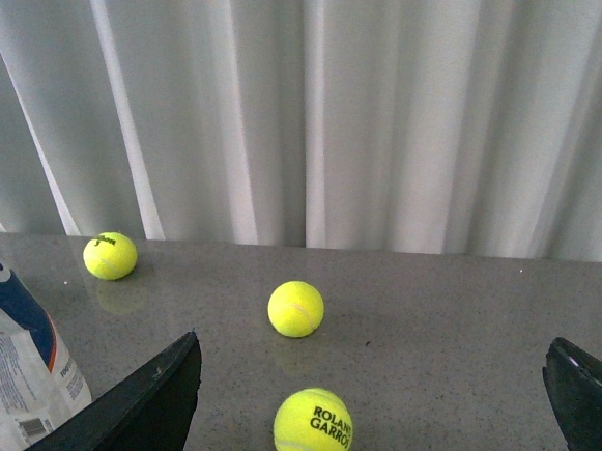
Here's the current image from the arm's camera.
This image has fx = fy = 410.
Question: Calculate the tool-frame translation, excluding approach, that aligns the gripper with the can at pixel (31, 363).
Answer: Move the gripper 207 mm to the left and 129 mm down.

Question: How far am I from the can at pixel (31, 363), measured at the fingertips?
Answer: That's about 273 mm.

